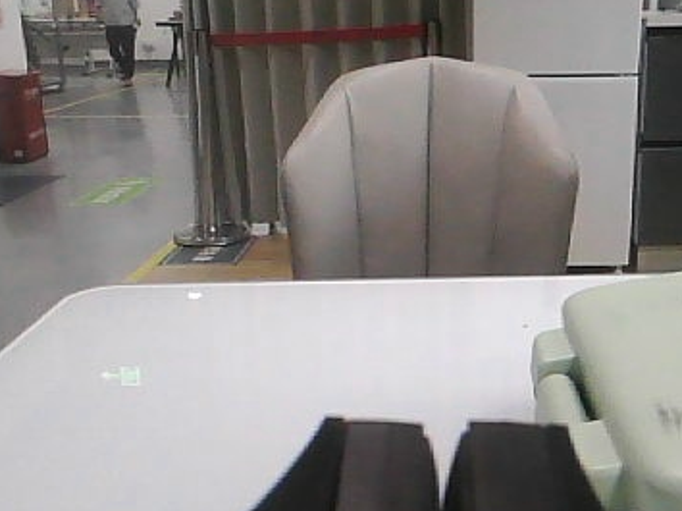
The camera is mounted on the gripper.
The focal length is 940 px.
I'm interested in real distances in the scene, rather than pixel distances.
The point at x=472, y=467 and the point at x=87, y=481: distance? 51.7 centimetres
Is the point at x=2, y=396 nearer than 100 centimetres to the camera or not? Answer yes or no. Yes
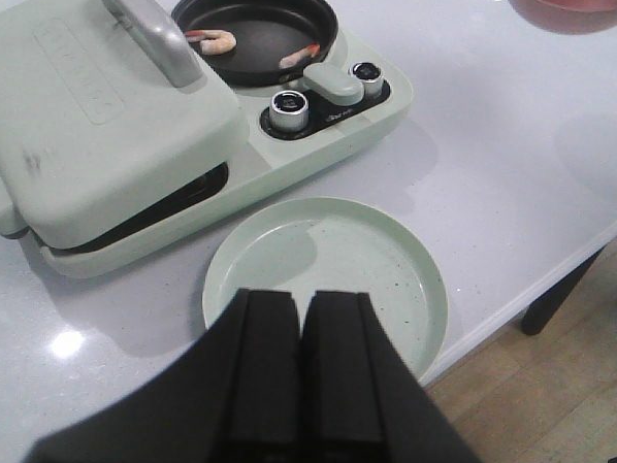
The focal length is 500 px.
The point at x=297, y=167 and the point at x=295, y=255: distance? 7.3 centimetres
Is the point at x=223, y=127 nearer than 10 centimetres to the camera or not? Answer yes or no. No
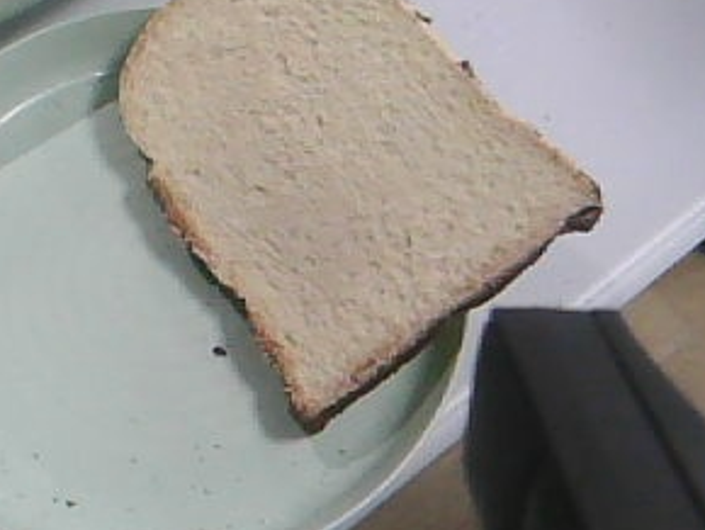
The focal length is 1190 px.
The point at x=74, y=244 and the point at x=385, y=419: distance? 11.1 centimetres
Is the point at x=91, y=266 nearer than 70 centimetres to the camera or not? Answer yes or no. Yes
